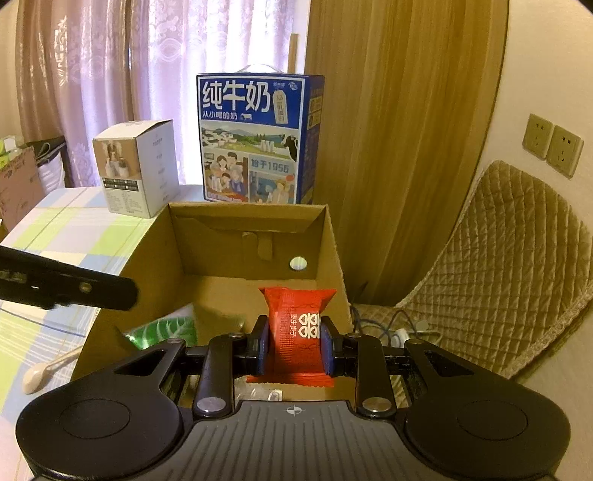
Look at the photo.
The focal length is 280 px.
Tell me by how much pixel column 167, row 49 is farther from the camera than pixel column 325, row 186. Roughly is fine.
37 centimeters

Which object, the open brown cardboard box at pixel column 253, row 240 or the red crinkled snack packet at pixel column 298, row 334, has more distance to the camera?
the open brown cardboard box

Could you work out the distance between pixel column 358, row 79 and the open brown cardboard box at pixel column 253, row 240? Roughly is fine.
41 centimeters

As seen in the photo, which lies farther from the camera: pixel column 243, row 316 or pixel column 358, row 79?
pixel column 358, row 79

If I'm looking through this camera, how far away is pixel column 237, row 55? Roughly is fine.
108 centimeters

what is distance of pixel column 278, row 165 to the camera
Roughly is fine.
48 centimeters

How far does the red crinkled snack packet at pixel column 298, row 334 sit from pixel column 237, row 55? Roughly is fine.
134 centimeters

